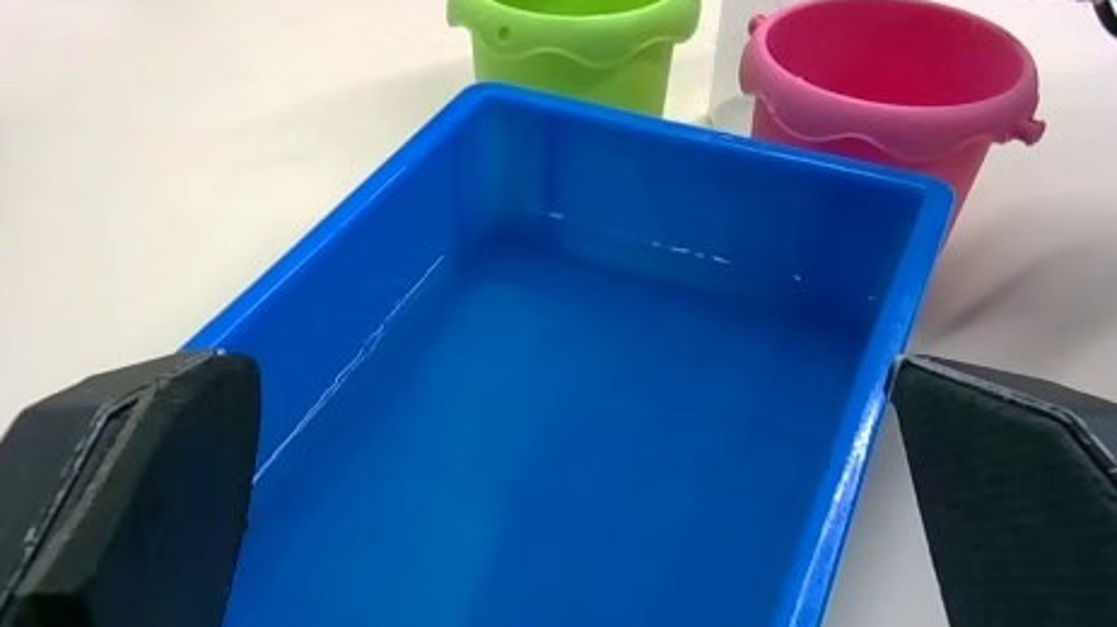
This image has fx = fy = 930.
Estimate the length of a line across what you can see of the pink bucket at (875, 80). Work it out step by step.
Physical size ≈ 11.2 cm
Endpoints: (750, 38), (1040, 136)
Apparent size = √((1040 - 750)² + (136 - 38)²) = 306 px
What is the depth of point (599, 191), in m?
0.36
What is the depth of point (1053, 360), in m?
0.33
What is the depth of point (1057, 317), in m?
0.35
